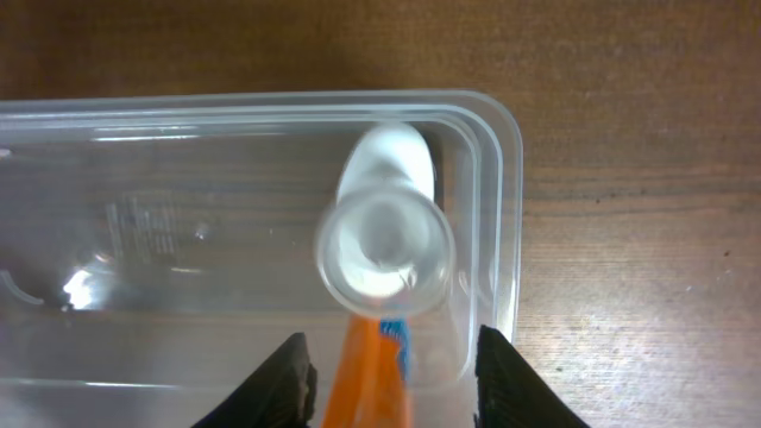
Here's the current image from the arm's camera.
### Relative to where the hand is now, is the container seen at (168, 192) left or right?
left

### Is the container seen at (168, 192) still farther away than 300 mm along the line the tool tip is pointing? (Y/N)
N

